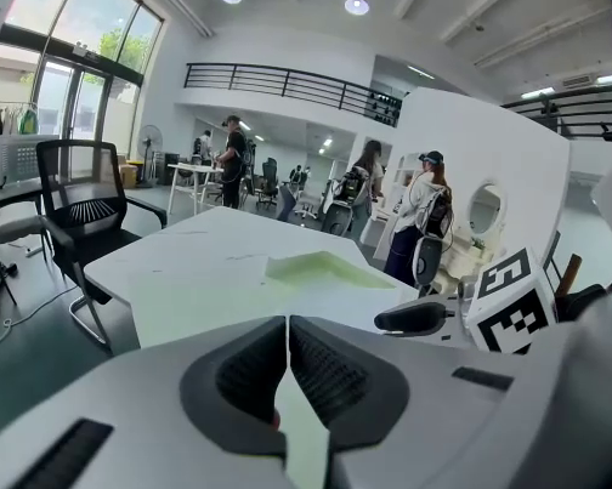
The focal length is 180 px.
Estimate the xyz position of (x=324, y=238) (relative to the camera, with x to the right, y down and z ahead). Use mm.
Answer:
(92, -29, 893)

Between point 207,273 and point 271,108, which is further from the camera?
point 271,108

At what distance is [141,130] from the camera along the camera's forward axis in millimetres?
3253

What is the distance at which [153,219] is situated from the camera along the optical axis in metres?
2.604

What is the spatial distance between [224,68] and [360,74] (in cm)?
434.0

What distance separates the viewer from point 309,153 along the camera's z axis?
6.596 meters

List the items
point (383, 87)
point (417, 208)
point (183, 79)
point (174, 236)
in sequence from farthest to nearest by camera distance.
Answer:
point (383, 87), point (183, 79), point (417, 208), point (174, 236)

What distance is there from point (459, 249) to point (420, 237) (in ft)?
1.799

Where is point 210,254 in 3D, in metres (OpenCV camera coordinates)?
(-0.254, 0.030, 0.455)

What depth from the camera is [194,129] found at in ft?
17.936

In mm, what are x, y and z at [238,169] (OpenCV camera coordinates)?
(-1069, -1199, 2656)

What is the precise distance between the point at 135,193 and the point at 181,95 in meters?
3.875

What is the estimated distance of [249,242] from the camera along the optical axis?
1.965ft

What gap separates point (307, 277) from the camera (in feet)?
1.610

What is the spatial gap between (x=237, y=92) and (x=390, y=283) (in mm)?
6493

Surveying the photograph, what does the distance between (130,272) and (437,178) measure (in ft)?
7.535

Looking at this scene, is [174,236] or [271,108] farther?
[271,108]

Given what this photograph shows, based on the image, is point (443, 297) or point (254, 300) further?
point (254, 300)

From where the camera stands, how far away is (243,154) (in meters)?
2.601

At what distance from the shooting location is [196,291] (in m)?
0.313

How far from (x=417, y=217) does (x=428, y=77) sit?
6448mm

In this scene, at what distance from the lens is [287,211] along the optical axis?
2038mm

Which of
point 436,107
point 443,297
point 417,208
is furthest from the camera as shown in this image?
point 436,107
